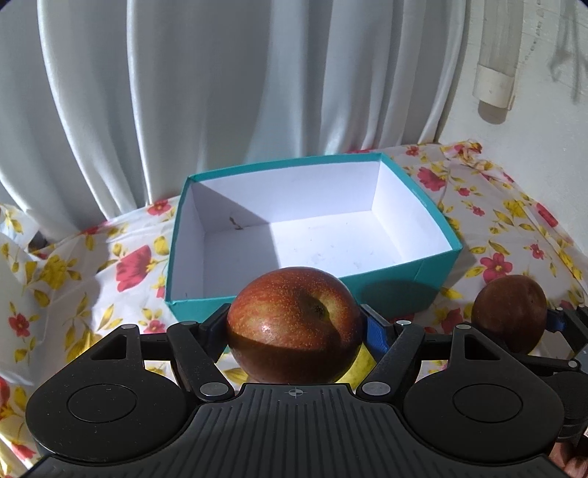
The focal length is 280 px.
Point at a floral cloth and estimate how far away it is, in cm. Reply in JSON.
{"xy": [66, 292], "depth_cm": 32.9}
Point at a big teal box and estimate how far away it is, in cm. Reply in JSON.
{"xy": [350, 216], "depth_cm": 44.0}
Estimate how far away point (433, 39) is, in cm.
44.5
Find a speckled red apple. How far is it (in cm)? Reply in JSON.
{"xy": [294, 325], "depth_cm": 10.4}
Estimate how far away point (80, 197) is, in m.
0.392
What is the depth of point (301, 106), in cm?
46.7
